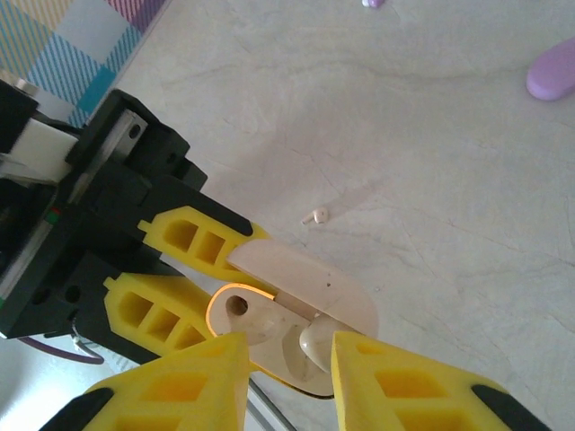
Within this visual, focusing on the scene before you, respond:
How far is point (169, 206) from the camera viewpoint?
0.125m

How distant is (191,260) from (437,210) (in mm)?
281

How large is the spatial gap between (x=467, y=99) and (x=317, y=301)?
333 millimetres

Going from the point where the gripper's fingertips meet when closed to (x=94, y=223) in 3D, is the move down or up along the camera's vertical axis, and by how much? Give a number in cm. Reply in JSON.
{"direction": "up", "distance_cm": 3.3}

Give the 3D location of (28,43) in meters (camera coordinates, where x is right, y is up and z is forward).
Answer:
(-0.380, 0.258, 0.521)

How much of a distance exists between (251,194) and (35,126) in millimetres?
316

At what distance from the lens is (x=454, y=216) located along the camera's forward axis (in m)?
0.332

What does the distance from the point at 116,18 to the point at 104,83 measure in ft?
0.371

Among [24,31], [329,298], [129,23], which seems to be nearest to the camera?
[329,298]

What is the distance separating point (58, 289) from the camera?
12.6cm

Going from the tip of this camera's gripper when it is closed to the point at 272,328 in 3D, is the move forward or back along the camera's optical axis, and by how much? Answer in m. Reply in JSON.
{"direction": "forward", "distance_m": 0.025}

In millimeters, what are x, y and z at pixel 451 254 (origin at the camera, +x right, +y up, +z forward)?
(157, -35, 327)

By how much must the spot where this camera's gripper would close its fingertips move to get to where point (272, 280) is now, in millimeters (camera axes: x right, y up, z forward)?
(-5, 16, 13)

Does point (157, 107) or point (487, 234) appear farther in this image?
point (157, 107)

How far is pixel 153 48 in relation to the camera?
1.803 feet

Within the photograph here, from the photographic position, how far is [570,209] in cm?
29.7

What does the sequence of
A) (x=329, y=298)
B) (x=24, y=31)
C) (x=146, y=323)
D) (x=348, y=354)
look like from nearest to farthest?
(x=348, y=354) < (x=329, y=298) < (x=146, y=323) < (x=24, y=31)

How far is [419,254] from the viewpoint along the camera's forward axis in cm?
33.8

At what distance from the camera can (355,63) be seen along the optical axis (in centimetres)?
40.5

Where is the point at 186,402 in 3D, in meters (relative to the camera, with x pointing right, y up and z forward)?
(-0.016, -0.032, 0.059)

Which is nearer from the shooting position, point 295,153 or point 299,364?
point 299,364

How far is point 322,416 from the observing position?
1.130 ft

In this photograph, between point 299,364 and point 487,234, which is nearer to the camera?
point 299,364

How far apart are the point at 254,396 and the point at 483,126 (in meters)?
0.360

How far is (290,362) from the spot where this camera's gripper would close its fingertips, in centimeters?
2.4

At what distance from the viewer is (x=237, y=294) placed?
0.398 feet

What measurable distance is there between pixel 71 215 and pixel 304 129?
1.064ft
